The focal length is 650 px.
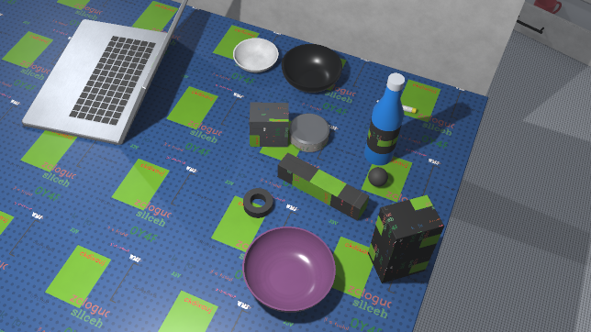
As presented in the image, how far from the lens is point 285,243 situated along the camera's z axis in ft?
4.043

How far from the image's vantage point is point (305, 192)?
132.0cm

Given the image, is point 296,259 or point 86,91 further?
point 86,91

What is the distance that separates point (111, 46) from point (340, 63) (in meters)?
0.551

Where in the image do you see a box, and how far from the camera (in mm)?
[322, 186], 1277 mm

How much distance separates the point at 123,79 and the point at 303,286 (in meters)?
0.647

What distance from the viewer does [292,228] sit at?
1.219 meters

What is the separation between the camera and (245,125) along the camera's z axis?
141.7 centimetres

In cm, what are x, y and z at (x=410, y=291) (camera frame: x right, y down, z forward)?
(20.9, 22.8, 120.6)

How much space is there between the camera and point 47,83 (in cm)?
144.9

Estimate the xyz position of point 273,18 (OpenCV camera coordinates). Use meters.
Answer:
(-0.068, -0.468, 2.048)

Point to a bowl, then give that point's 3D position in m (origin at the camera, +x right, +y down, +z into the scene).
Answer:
(288,269), at (-0.013, 0.192, 1.215)

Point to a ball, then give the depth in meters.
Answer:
[377,176], 1.307 meters

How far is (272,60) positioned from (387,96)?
15.52 inches

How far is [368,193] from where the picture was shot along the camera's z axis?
1327mm

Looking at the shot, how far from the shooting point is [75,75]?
1.467 meters

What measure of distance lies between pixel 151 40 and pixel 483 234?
4.187 ft

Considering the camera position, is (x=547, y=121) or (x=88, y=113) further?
(x=547, y=121)

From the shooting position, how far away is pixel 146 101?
1446 millimetres

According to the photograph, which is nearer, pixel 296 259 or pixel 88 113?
pixel 296 259
